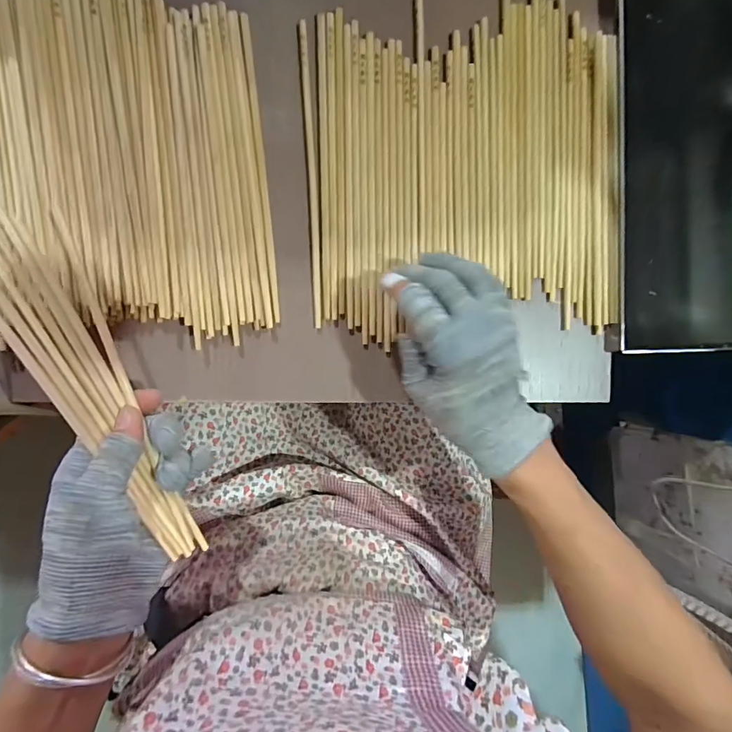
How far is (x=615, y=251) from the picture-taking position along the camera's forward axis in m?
0.361

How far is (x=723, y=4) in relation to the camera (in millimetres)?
437

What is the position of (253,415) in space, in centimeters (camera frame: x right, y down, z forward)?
(-11.8, 5.2, 43.8)

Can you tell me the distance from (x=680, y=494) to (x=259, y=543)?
0.485m

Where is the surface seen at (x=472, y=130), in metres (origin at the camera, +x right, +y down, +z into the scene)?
(0.087, -0.193, 0.346)

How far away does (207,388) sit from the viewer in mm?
332

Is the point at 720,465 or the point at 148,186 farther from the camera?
the point at 720,465

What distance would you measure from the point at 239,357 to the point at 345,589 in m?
0.202

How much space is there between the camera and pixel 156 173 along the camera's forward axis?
1.010 feet

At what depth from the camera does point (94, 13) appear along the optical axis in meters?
0.294

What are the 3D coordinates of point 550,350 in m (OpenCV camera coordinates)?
(0.156, -0.013, 0.364)

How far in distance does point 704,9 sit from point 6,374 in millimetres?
735

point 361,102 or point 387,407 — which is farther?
point 387,407

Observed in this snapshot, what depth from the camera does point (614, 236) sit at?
36.0 cm

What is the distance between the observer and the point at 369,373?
1.133 ft

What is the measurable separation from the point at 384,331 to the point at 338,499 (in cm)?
18.3

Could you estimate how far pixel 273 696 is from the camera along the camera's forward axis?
229 millimetres

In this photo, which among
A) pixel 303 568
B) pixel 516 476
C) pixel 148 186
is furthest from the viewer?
pixel 303 568

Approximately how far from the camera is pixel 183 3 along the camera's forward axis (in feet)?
1.015

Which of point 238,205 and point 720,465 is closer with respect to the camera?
point 238,205

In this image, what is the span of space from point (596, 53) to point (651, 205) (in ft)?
0.854

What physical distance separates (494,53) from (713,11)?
292 mm

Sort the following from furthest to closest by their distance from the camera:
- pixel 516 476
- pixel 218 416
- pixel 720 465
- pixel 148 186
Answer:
pixel 720 465 > pixel 218 416 > pixel 148 186 > pixel 516 476
